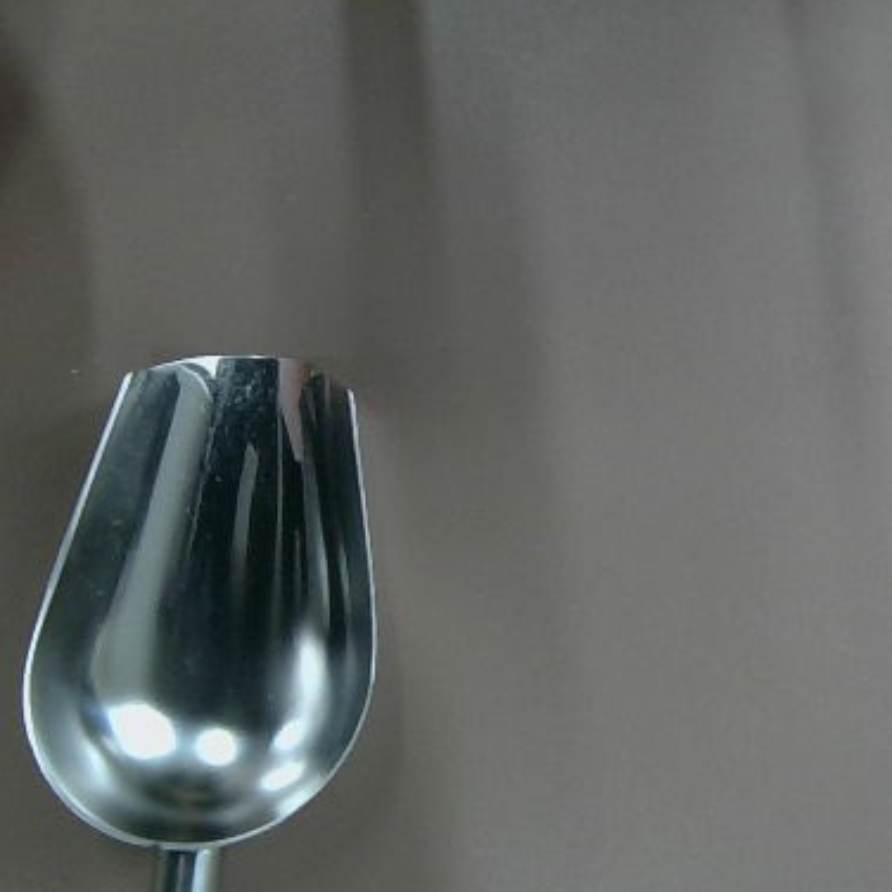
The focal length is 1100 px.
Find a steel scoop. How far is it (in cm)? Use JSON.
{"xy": [200, 651], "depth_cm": 31.3}
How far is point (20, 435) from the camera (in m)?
0.356
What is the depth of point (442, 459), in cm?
35.9
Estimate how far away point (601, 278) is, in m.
0.363
